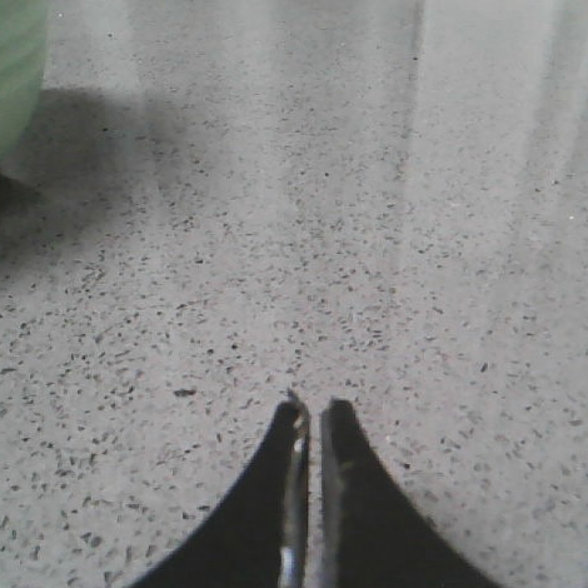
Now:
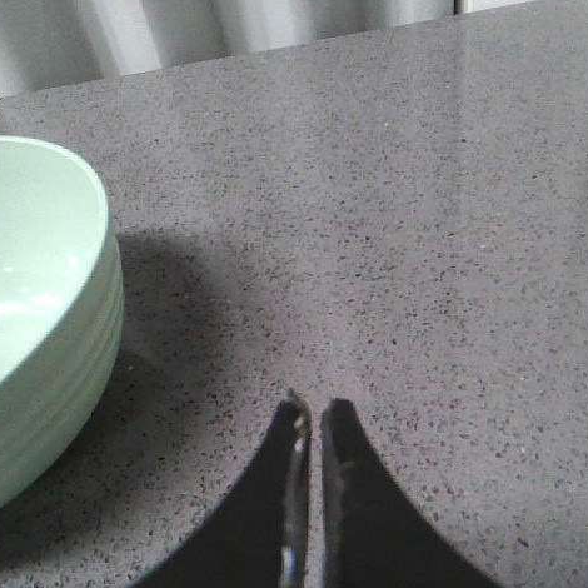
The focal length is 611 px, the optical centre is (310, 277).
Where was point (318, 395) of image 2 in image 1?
[241, 204]
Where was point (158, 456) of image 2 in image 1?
[56, 233]
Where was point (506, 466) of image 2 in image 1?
[427, 259]
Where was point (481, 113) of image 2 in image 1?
[434, 44]
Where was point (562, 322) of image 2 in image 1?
[495, 171]
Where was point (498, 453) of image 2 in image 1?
[420, 250]
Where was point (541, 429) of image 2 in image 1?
[465, 237]
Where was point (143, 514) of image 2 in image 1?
[29, 272]
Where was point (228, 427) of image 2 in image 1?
[139, 219]
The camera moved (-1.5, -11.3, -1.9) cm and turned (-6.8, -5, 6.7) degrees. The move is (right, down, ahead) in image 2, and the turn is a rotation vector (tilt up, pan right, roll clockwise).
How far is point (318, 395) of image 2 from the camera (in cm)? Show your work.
In image 1: (241, 204)
Lens distortion: small
With the camera's turn undone = (241, 204) rotated by (6.8, 5, -6.7) degrees = (281, 136)
Shift in y = 136 - 395 = -259 px
Pixels from centre = 136 - 277 = -141 px
Depth = (focal length × move down - pixels from centre × move ahead) / shift = (611 × (-11.3) - (-141) × (-1.9)) / (-259) = (-6904.3 - 267.9) / (-259) = -7172.2 / (-259) = 27.7 cm
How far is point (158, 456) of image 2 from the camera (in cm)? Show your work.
In image 1: (56, 233)
Lens distortion: small
With the camera's turn undone = (56, 233) rotated by (6.8, 5, -6.7) degrees = (106, 188)
Shift in y = 188 - 456 = -268 px
Pixels from centre = 188 - 277 = -89 px
Depth = (focal length × move down - pixels from centre × move ahead) / shift = (611 × (-11.3) - (-89) × (-1.9)) / (-268) = (-6904.3 - 169.1) / (-268) = -7073.4 / (-268) = 26.4 cm
